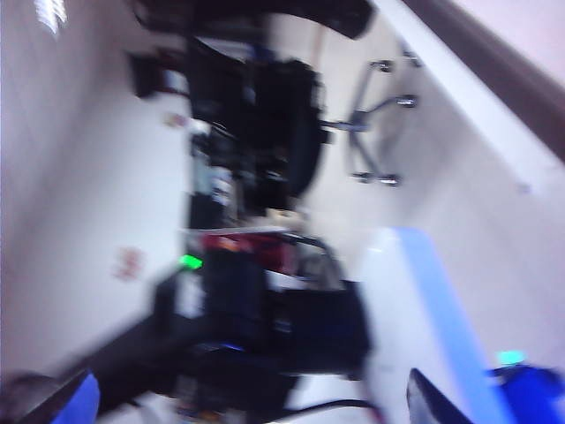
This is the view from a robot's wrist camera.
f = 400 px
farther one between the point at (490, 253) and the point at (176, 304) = point at (490, 253)
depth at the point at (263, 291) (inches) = 10.1
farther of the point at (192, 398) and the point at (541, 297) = point at (541, 297)
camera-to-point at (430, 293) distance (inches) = 9.4
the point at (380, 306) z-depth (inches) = 10.8
